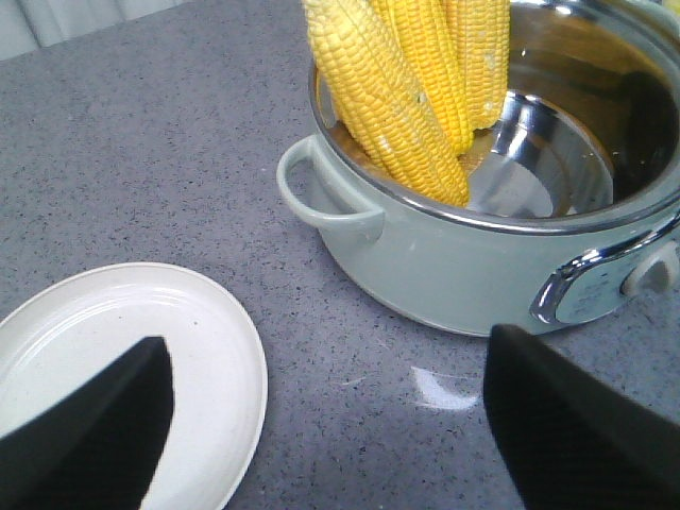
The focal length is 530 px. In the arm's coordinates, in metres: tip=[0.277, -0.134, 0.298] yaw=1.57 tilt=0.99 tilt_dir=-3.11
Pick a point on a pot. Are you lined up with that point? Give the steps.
Pot: pixel (446, 265)
Spot straight below the gripper: below the image
Offset right in the image ~ 0.063 m
Offset up in the image ~ 0.107 m
Image right, in the arm's axes = (cos(yaw), sin(yaw)) = (cos(1.57), sin(1.57)) = (0.001, 1.000)
Image up, in the arm's axes = (-sin(yaw), cos(yaw)) = (-1.000, 0.001)
Move = offset right * image right + offset up * image up = 0.063 * (0.001, 1.000) + 0.107 * (-1.000, 0.001) = (-0.107, 0.063) m
Goal = tip + move = (0.277, -0.134) + (-0.107, 0.063) = (0.170, -0.071) m
Distance to move = sqrt((-0.107)**2 + 0.063**2) = 0.124 m
Lined up (within 0.02 m)? 0.124 >= 0.02, so no
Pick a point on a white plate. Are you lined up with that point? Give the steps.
White plate: pixel (106, 319)
Spot straight below the gripper: below the image
Offset right in the image ~ -0.159 m
Offset up in the image ~ 0.121 m
Image right, in the arm's axes = (cos(yaw), sin(yaw)) = (cos(1.57), sin(1.57)) = (0.001, 1.000)
Image up, in the arm's axes = (-sin(yaw), cos(yaw)) = (-1.000, 0.001)
Move = offset right * image right + offset up * image up = -0.159 * (0.001, 1.000) + 0.121 * (-1.000, 0.001) = (-0.121, -0.159) m
Goal = tip + move = (0.277, -0.134) + (-0.121, -0.159) = (0.156, -0.293) m
Distance to move = sqrt((-0.121)**2 + (-0.159)**2) = 0.200 m
Lined up (within 0.02 m)? 0.200 >= 0.02, so no
